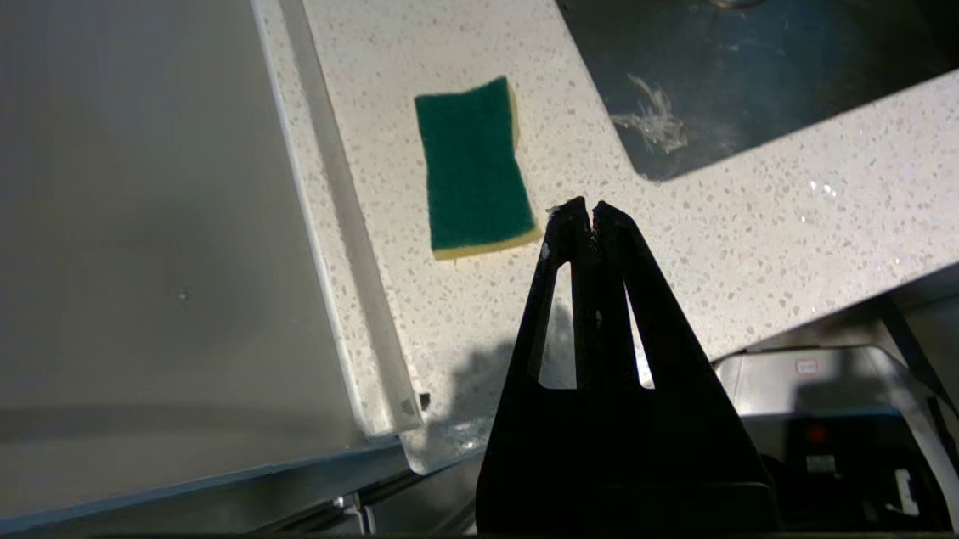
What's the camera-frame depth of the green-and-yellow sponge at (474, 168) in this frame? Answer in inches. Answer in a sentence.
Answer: Looking through the camera, the green-and-yellow sponge at (474, 168) is about 12.2 in away.
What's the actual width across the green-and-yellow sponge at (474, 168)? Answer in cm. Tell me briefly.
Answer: In reality, the green-and-yellow sponge at (474, 168) is 5.2 cm wide.
